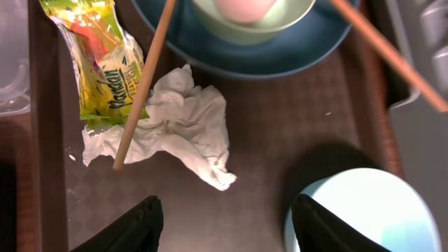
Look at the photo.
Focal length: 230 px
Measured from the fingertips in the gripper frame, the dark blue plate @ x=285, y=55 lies 2.2 in to the right, 1.5 in up and 5.7 in forward.
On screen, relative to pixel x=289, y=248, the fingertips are higher.
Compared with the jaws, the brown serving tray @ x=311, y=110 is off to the right.
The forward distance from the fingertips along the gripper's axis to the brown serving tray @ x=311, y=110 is 5.5 in.
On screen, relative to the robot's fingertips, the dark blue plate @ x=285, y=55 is higher.
